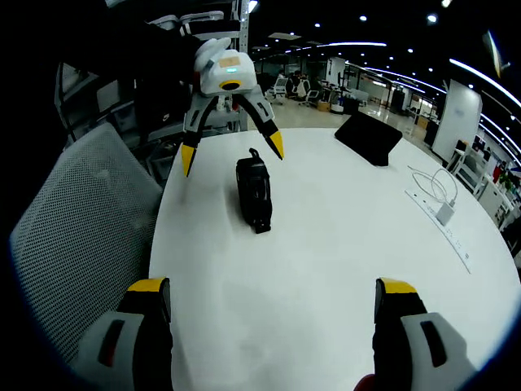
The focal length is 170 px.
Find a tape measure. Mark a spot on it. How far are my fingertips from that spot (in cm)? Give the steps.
Where the fingertips would meet: at (272, 279), depth ~ 12.5 cm
Tape measure: at (253, 193), depth ~ 23.9 cm
Forward = object depth - fingertip depth = 23.9 - 12.5 = 11.4 cm
Right of the fingertips ~ -2.3 cm
Down from the fingertips ~ -7.1 cm
Total distance = sqrt(forward**2 + right**2 + down**2) = sqrt(11.4**2 + (-2.3)**2 + (-7.1)**2) = 13.6 cm
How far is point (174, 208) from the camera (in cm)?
29.4
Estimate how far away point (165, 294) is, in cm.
8.3
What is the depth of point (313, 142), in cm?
53.4
